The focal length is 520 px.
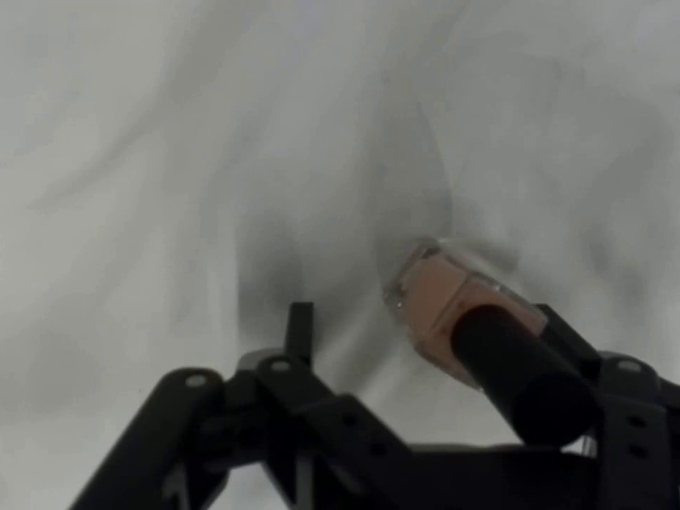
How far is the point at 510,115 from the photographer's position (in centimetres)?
16.5

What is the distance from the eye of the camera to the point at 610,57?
0.16 metres

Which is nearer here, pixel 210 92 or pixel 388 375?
pixel 210 92

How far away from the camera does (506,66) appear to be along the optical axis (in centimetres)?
16.1

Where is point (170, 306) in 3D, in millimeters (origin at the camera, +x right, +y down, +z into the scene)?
(-55, 17, 167)

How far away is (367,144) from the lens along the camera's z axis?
0.530 ft

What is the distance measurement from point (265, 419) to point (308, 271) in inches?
2.52

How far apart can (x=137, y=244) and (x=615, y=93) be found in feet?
0.52

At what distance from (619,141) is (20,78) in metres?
0.18

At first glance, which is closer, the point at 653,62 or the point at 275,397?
the point at 275,397

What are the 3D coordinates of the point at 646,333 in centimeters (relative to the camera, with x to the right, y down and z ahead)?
(11.0, 2.9, 19.2)

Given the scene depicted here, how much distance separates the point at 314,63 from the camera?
153 mm

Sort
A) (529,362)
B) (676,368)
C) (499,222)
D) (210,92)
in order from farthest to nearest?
(676,368) > (499,222) > (210,92) > (529,362)

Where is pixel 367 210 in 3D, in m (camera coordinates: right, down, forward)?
(0.009, -0.014, 0.167)

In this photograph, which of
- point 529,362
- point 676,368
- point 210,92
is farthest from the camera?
point 676,368

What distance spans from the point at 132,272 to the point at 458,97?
0.12m

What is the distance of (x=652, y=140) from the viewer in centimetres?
17.2

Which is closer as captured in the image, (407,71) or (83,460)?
(407,71)

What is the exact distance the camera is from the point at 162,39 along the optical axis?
0.15 meters

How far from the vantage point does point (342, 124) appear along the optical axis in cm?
15.9

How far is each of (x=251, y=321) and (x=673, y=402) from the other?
0.12 metres

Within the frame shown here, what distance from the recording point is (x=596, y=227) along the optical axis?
178 millimetres

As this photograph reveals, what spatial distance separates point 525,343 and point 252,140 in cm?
9.6
